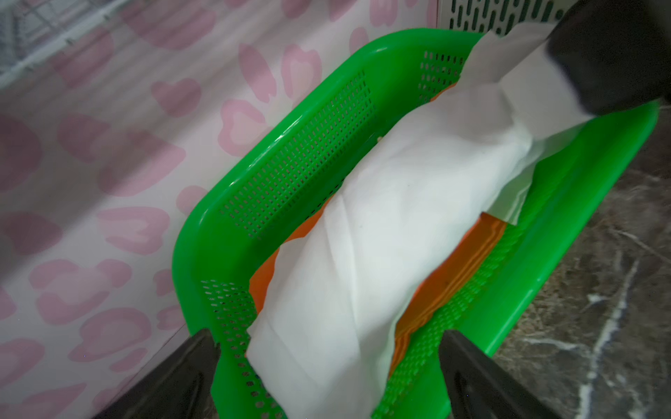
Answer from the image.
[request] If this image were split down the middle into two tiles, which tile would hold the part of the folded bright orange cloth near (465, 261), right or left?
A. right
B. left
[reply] A
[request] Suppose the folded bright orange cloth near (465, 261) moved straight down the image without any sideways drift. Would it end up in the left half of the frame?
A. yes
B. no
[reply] B
